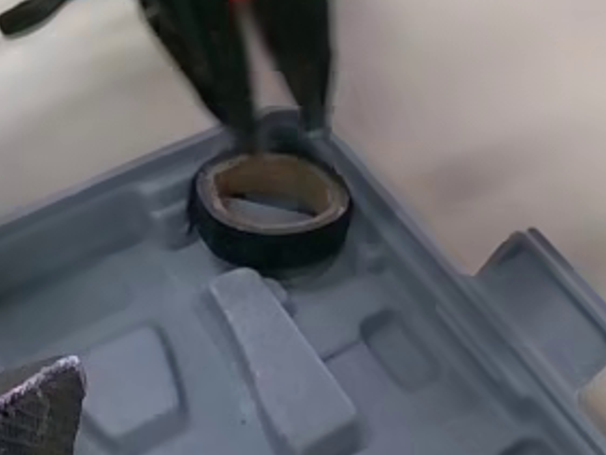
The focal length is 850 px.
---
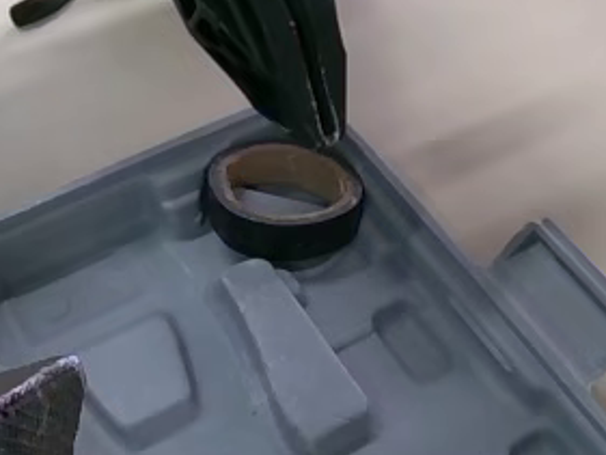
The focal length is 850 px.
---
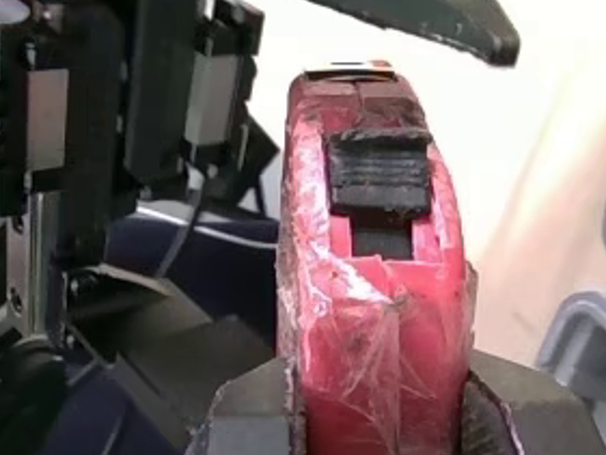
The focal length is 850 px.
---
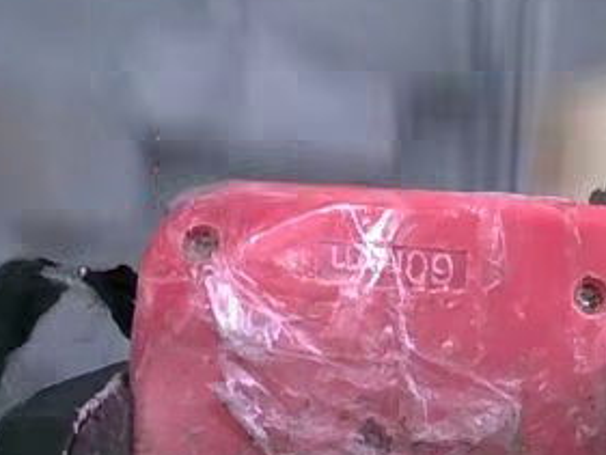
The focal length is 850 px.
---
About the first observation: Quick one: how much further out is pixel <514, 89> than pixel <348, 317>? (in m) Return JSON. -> {"result_m": 0.065}
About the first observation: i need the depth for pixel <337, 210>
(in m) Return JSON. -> {"result_m": 0.235}
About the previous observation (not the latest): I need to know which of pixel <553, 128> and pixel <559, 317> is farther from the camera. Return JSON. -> {"result": "pixel <553, 128>"}
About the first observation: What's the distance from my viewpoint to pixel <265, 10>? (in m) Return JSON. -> {"result_m": 0.209}
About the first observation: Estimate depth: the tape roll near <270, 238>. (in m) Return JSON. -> {"result_m": 0.225}
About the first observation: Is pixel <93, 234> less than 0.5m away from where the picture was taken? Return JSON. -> {"result": true}
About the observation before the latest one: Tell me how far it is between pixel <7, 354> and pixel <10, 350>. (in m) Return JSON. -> {"result_m": 0.002}
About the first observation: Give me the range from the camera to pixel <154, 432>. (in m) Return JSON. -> {"result_m": 0.202}
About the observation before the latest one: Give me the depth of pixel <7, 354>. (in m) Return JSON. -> {"result_m": 0.317}
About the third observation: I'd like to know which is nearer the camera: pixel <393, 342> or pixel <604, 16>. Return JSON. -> {"result": "pixel <393, 342>"}
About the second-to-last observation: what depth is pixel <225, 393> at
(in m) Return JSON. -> {"result_m": 0.081}
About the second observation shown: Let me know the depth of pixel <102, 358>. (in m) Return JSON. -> {"result_m": 0.211}
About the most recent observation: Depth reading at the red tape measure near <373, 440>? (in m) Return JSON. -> {"result_m": 0.092}
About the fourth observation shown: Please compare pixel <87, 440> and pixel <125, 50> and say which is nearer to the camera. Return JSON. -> {"result": "pixel <87, 440>"}
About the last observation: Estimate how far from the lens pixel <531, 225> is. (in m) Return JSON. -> {"result_m": 0.098}
